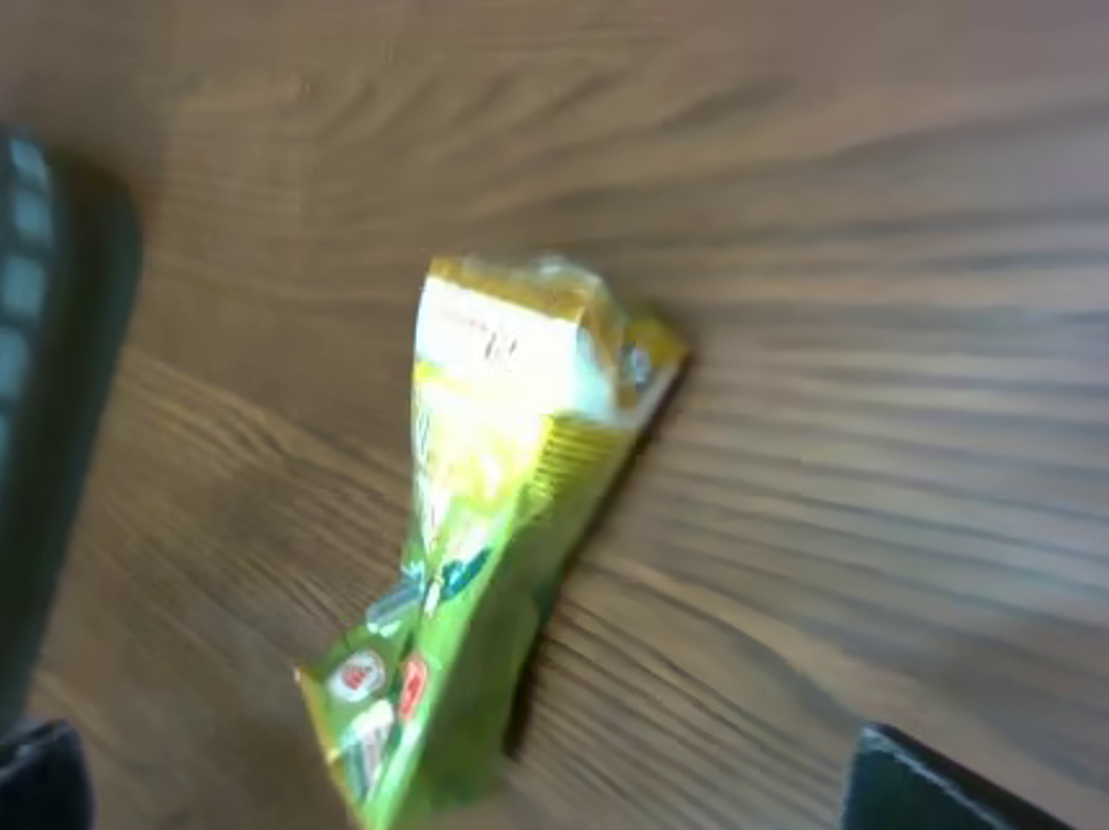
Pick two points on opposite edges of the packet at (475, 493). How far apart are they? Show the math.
True size ≈ 13.5 cm
Edges: (341, 792), (578, 267)
Apparent size = √((578 − 341)² + (792 − 267)²) = 576 px
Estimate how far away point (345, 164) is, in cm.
29.4
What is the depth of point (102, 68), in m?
0.422
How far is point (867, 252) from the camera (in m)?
0.181
